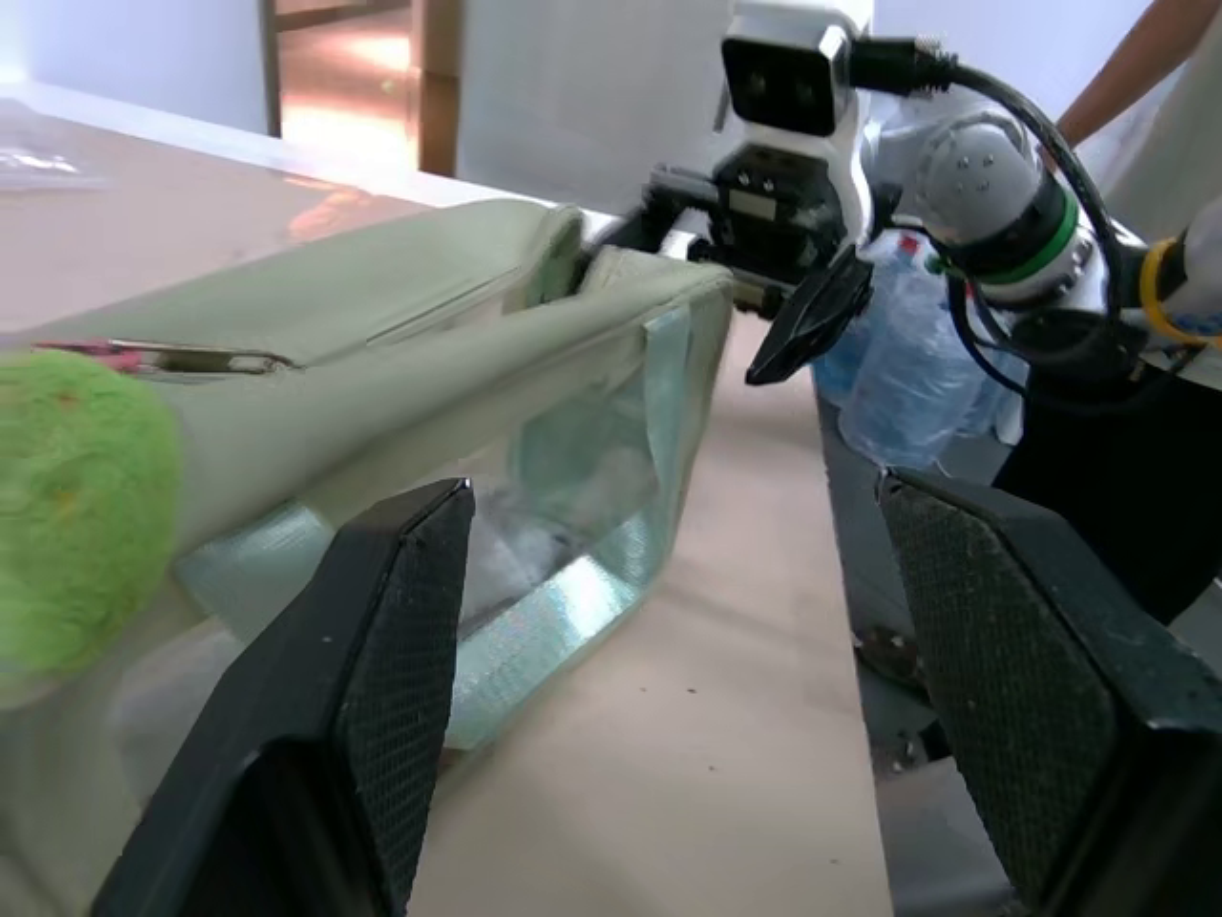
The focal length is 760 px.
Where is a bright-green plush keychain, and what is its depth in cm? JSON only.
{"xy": [77, 505], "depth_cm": 10.2}
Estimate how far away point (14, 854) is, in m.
0.120
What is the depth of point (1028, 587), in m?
0.068
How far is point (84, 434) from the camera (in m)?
0.104
